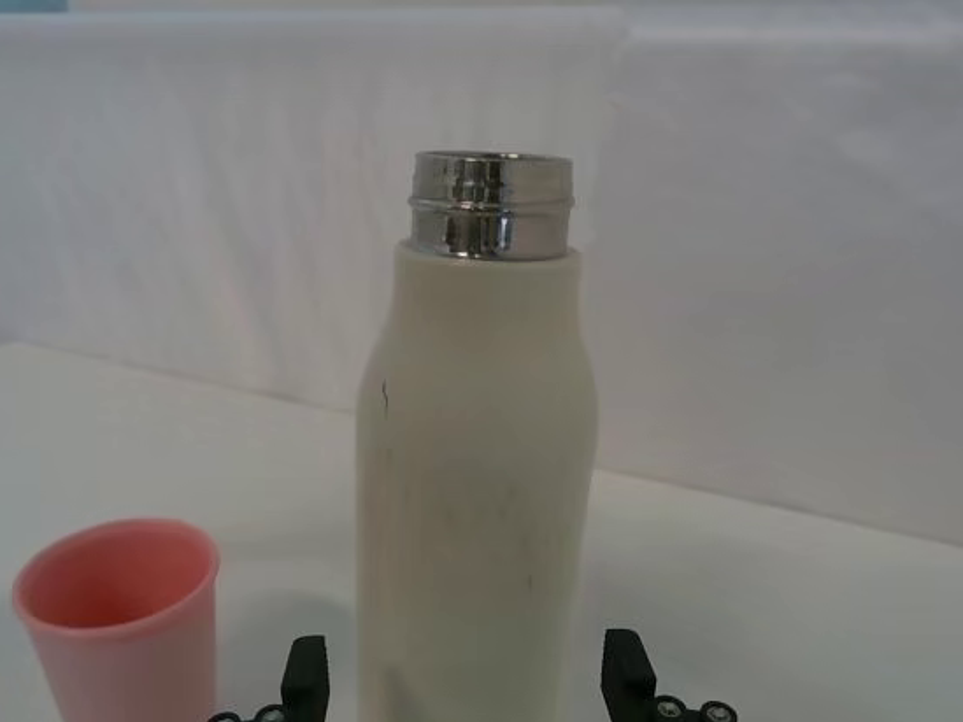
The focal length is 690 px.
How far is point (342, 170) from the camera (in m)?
0.496
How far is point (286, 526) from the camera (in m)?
0.427
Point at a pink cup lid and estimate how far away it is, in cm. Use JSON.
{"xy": [123, 651], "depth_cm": 22.0}
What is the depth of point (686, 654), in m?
0.335
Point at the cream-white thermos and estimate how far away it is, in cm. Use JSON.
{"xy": [472, 509], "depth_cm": 17.1}
